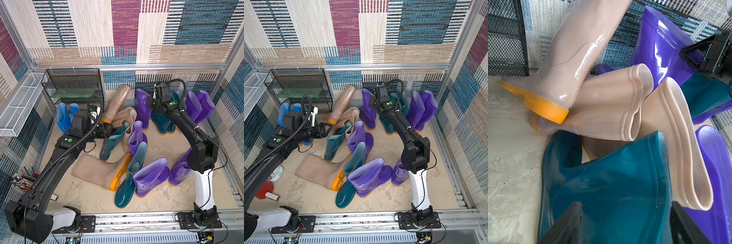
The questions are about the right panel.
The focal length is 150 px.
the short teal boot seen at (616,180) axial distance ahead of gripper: 9 cm
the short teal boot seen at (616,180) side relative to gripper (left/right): Left
